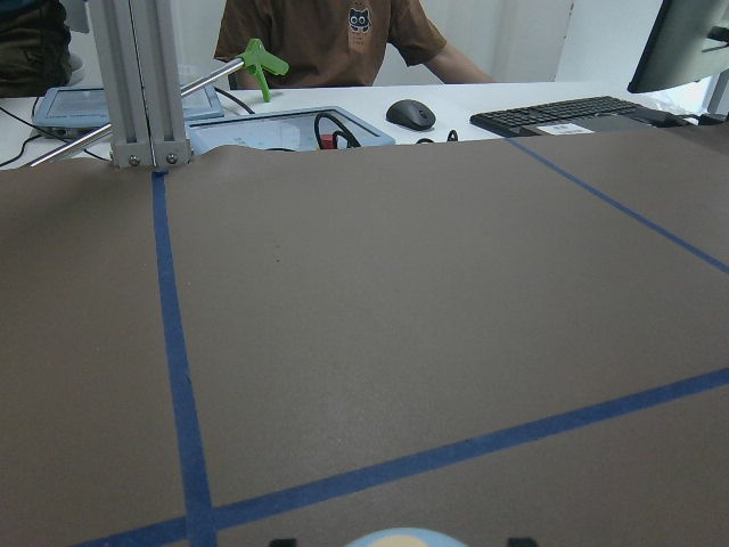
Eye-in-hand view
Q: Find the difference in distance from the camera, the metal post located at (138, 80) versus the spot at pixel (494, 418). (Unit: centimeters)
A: Something like 19.6 centimetres.
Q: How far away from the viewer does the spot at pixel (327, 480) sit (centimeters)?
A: Approximately 22.4 centimetres.
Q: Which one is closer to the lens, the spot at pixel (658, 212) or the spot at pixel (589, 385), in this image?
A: The spot at pixel (589, 385), I think.
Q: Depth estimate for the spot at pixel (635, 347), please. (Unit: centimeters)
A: Its depth is about 31.3 centimetres.
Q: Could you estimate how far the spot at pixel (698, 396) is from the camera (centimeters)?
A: It's 28.2 centimetres away.
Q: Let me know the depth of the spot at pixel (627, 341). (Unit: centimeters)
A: 31.7 centimetres.
